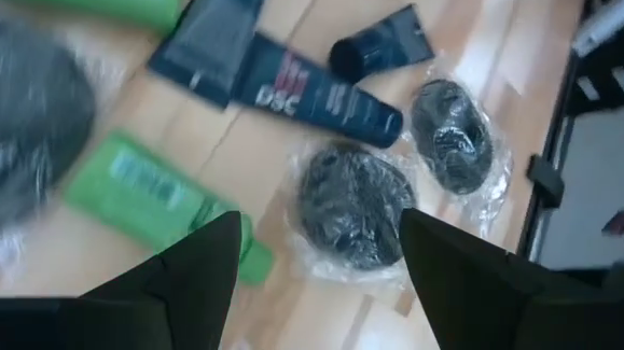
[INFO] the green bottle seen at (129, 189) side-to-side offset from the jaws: left by 78mm
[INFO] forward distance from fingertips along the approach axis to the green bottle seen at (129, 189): 35mm
